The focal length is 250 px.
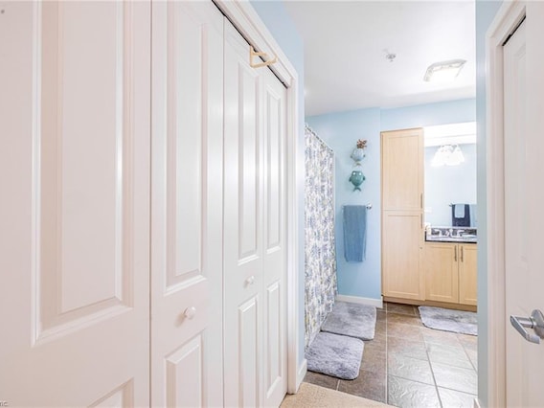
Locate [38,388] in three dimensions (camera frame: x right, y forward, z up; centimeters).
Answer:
(-42, 48, -34)

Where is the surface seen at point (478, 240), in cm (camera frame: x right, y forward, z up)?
(123, 146, -22)

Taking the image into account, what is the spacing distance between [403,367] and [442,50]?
8.83 ft

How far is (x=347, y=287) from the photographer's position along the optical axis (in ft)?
11.5

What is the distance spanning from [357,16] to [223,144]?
1.55m

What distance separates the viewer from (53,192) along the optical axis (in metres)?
0.51

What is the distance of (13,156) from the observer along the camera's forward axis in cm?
46

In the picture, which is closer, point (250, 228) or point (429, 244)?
point (250, 228)

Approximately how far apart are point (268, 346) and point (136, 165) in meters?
1.23

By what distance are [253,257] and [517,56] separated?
1487mm

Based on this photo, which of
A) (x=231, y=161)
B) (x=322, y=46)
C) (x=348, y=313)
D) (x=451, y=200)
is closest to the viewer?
(x=231, y=161)

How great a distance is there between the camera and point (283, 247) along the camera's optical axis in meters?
1.67

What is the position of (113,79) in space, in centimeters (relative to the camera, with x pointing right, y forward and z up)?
(-37, 62, 29)

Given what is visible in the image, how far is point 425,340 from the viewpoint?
2.41 m

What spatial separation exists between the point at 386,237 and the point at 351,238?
459mm

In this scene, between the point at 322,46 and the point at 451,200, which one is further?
the point at 451,200

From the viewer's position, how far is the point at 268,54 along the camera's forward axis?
1394mm

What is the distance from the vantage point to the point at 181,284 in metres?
0.83

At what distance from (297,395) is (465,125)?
3581 millimetres

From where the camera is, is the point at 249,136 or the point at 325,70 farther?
the point at 325,70

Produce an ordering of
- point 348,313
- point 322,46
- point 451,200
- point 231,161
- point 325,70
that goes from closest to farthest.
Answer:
point 231,161 → point 322,46 → point 325,70 → point 348,313 → point 451,200

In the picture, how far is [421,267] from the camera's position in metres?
3.22

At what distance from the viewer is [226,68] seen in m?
1.08
